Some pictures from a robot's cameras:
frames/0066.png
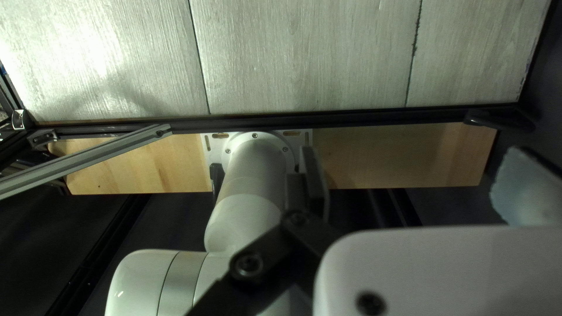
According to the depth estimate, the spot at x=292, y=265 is 4 inches from the camera.
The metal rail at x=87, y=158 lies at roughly 17 inches from the camera.
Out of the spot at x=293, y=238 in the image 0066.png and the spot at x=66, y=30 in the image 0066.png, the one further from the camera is the spot at x=66, y=30 in the image 0066.png.
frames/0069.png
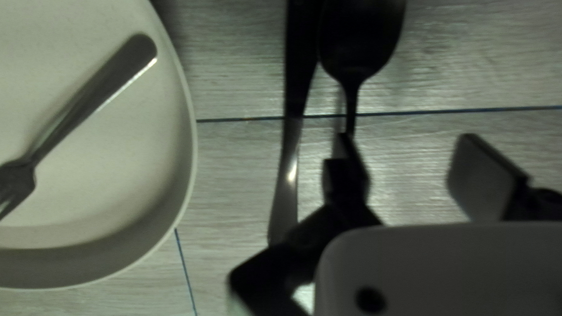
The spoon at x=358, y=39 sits 6 inches from the camera.
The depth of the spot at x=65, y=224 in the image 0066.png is 34 inches.
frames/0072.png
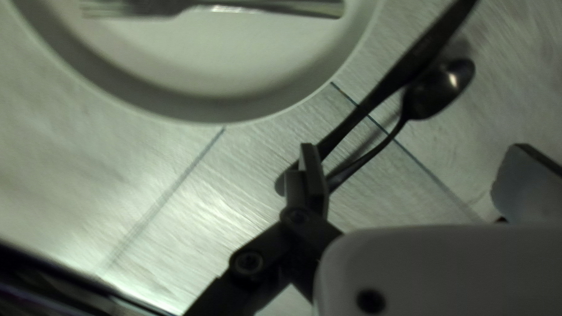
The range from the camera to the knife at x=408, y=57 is 10 inches.
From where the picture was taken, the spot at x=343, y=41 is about 9 inches away.
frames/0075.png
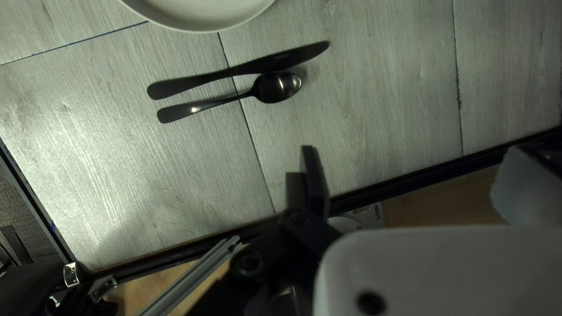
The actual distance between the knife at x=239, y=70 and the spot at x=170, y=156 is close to 6 inches.
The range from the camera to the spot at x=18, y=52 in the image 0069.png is 6 inches.
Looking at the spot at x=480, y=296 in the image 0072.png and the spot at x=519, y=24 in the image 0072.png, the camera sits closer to the spot at x=480, y=296 in the image 0072.png.
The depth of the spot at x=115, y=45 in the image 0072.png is 9 inches.
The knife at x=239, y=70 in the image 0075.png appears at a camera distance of 16 inches.
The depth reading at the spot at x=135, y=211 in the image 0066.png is 37 inches.
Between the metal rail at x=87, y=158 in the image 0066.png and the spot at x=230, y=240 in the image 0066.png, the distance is 10 inches.
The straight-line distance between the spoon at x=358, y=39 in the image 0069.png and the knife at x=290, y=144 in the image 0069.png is 3 inches.
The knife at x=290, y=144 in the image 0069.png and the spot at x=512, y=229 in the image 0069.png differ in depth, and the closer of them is the spot at x=512, y=229 in the image 0069.png.
